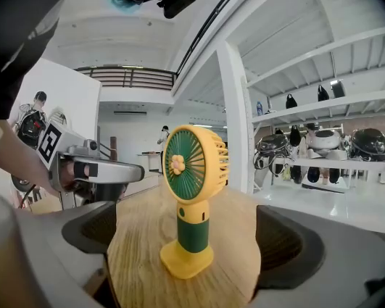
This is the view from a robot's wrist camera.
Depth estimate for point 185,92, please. 2.674 m
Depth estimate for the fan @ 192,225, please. 0.097 m
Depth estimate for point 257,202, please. 0.236 m
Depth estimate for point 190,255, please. 0.095 m
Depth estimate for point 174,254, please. 0.101 m
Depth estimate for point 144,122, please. 3.989 m
